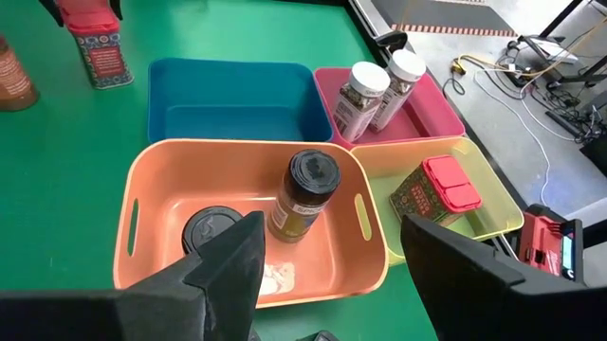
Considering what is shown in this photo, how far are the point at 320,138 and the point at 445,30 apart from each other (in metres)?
2.986

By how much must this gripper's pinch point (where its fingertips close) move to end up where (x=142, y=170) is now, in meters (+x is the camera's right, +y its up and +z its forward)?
(-0.146, 0.019, 0.145)

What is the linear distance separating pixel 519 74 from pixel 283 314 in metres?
3.170

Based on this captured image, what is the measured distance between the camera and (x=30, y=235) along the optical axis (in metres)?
0.274

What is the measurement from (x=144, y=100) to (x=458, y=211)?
389 millimetres

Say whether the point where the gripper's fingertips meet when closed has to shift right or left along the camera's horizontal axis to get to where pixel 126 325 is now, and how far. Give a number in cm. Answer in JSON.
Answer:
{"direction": "left", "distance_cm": 3.3}

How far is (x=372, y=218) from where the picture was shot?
284mm

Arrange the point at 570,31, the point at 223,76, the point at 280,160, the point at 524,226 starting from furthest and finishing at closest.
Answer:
1. the point at 570,31
2. the point at 524,226
3. the point at 223,76
4. the point at 280,160

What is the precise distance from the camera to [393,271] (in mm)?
345

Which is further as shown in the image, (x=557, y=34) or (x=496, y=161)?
(x=557, y=34)

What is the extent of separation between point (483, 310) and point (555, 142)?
2.819 m

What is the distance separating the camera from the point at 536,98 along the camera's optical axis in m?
2.522

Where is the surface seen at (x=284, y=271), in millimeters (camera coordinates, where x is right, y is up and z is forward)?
(-22, -100, 309)

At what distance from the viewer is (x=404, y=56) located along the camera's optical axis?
0.384 metres

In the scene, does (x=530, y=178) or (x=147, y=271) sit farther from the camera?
(x=530, y=178)

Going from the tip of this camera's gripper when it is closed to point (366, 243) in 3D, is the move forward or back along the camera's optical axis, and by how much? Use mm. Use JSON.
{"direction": "forward", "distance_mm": 177}

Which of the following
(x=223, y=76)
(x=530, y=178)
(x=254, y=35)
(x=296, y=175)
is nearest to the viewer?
(x=296, y=175)

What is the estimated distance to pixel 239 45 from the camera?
19.41 inches

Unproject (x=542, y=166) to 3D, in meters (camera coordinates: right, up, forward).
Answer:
(1.578, 0.039, 2.030)

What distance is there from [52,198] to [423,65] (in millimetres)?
431

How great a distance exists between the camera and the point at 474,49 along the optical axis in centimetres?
274.4

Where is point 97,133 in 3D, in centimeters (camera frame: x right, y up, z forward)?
(-23.8, 4.4, 34.7)

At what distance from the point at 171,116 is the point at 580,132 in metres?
3.032

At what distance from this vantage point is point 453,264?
0.243 ft

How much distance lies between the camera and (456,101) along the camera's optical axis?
2.201 meters

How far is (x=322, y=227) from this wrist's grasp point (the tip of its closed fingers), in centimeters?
23.9
